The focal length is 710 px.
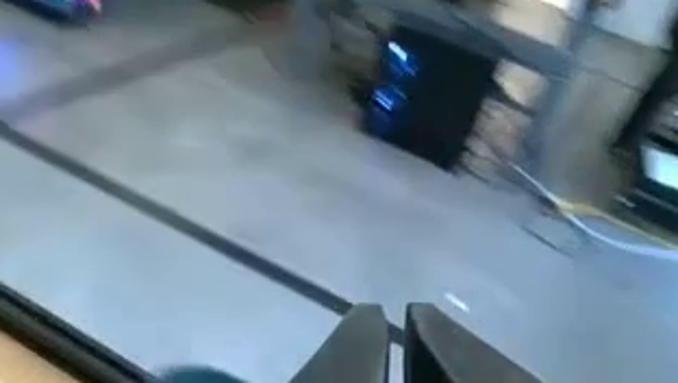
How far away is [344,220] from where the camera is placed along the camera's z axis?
2.378 metres

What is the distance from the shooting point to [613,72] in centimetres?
437.9

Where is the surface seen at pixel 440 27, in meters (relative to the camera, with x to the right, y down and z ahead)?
(0.394, -0.640, 2.801)

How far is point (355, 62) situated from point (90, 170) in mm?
1737

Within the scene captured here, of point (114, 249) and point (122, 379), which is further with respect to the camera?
point (114, 249)

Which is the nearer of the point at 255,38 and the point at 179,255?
the point at 179,255

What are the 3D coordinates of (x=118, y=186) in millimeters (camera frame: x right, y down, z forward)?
(-685, -15, 2180)

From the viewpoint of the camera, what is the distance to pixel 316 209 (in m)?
2.382

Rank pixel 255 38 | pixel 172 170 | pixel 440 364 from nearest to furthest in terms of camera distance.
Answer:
pixel 440 364, pixel 172 170, pixel 255 38

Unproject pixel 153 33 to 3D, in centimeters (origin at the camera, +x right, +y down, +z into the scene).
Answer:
(-85.6, -72.0, 326.2)

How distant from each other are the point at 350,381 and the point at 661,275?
2891 millimetres

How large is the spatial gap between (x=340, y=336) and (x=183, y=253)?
1.950 meters

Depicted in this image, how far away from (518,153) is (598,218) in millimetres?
496

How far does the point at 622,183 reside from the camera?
130.02 inches

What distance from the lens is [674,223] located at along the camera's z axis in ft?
10.014

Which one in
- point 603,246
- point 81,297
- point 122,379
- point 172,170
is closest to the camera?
point 122,379

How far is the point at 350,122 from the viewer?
10.019 feet

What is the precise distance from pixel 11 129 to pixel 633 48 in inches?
157.47

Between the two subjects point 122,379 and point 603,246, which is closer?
point 122,379

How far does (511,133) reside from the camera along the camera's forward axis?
3375 millimetres

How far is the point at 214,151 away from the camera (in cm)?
252.6

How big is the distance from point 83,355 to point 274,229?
1773 millimetres

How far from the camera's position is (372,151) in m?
2.883
